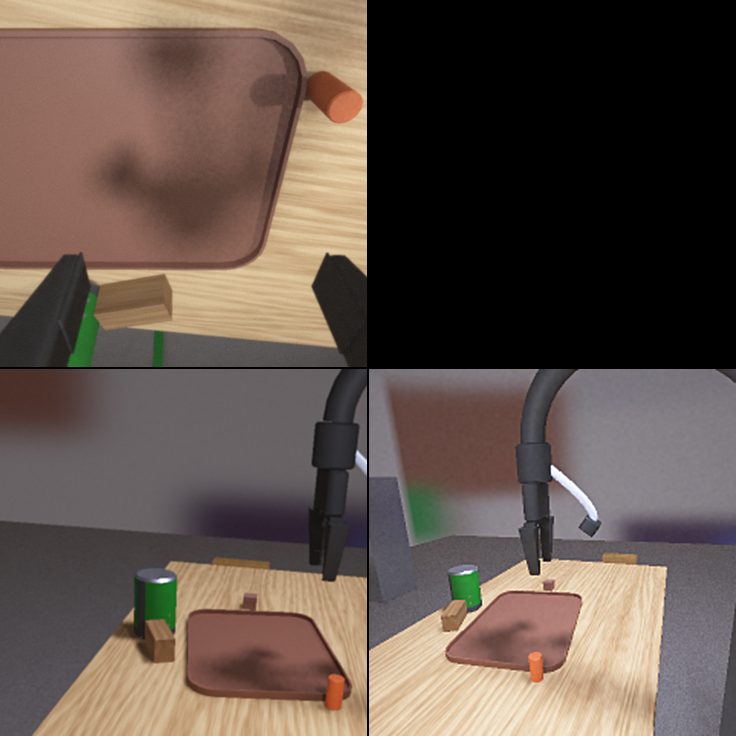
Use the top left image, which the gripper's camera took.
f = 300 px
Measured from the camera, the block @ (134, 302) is 33.2 centimetres away.
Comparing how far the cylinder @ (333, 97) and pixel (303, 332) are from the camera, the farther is pixel (303, 332).
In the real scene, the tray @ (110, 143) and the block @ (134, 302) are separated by 18.4 centimetres, point to point.
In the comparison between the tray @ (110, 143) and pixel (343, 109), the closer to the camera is pixel (343, 109).
